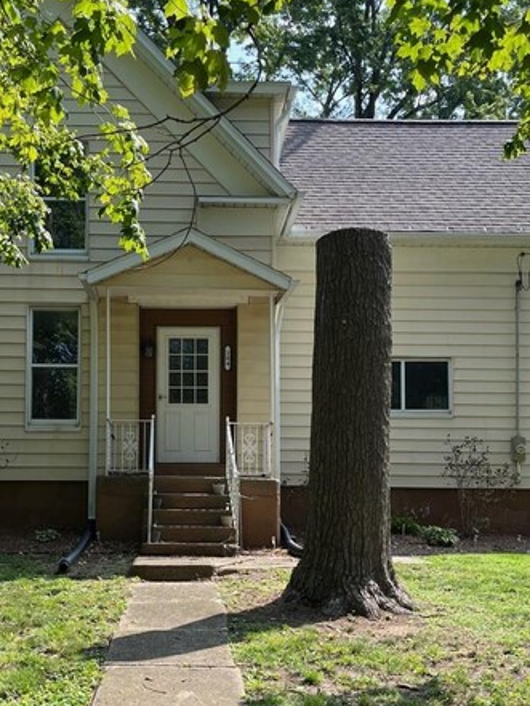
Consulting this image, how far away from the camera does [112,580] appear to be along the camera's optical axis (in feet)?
30.1

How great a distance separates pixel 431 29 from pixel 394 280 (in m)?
9.50

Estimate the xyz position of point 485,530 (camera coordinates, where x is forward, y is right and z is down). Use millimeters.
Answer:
(14631, 3677, 2985)

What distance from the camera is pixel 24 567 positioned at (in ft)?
33.2

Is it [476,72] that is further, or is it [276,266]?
[276,266]

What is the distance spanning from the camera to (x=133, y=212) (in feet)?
20.6

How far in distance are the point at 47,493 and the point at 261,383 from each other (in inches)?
150

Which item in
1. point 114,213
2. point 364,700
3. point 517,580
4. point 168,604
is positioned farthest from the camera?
point 517,580

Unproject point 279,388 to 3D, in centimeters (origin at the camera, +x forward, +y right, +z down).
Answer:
(1372, 22, 57)

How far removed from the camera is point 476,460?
14.8 m

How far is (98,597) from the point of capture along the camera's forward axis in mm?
8061

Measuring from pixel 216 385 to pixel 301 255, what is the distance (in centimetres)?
282

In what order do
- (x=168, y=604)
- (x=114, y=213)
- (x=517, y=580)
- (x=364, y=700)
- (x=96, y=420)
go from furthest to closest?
(x=96, y=420), (x=517, y=580), (x=168, y=604), (x=114, y=213), (x=364, y=700)

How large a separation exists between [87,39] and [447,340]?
11.0 meters

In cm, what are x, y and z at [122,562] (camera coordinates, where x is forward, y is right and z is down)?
(1046, -175, 258)

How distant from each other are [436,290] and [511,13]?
7.31 meters

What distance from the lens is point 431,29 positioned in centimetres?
556

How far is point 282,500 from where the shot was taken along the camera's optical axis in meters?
14.1

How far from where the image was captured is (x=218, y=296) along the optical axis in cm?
1314

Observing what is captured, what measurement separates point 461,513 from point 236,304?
5.09 m

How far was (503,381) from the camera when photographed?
15143 mm

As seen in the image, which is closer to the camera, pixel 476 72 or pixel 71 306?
pixel 476 72

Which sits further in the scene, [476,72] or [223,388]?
[223,388]
